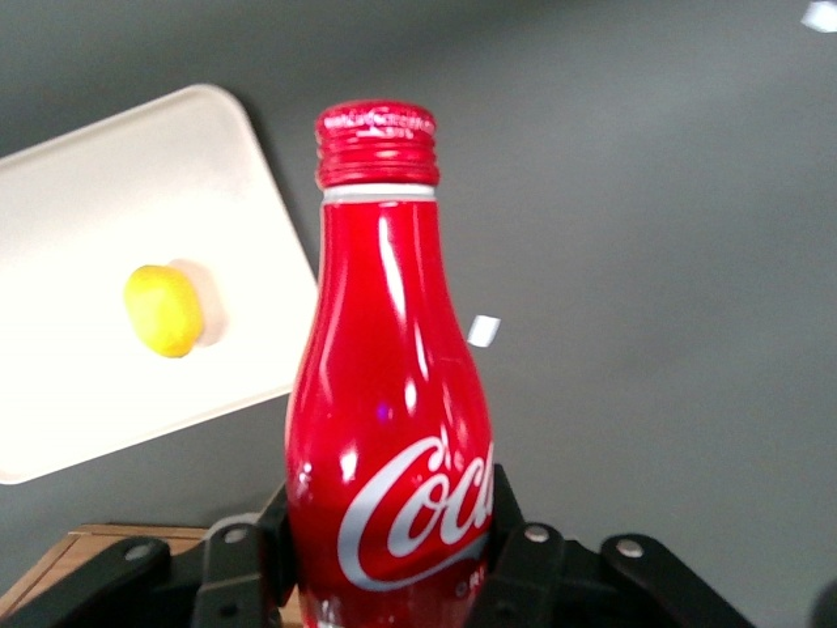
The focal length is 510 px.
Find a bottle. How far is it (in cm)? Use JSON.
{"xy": [390, 445], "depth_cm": 10.6}
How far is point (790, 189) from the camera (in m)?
0.435
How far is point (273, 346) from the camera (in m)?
0.459
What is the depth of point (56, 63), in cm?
39.2
